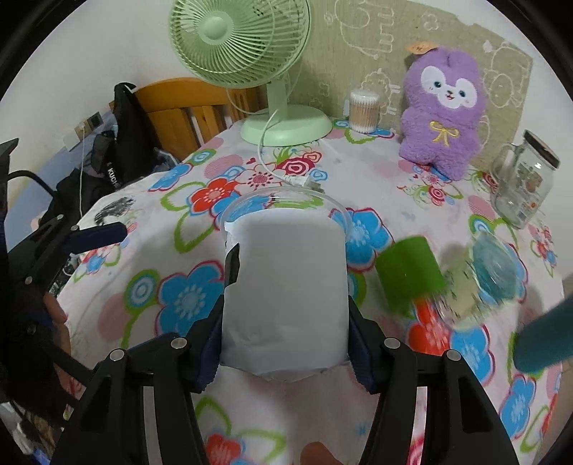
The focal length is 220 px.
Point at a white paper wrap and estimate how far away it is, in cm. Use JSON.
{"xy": [285, 315], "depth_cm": 8.3}
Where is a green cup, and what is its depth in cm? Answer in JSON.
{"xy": [408, 272], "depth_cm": 13.9}
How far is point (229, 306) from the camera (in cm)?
8.9
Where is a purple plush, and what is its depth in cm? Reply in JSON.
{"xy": [432, 134], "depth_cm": 23.3}
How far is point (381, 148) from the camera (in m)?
0.316
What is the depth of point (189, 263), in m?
0.215
